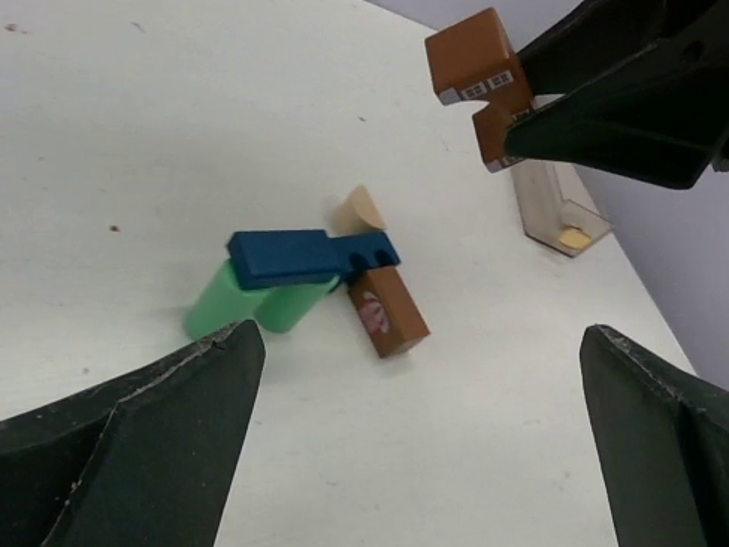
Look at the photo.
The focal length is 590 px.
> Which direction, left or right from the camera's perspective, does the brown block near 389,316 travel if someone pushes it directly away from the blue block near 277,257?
Right.
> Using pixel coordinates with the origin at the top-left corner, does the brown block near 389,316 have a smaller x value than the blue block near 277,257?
No.
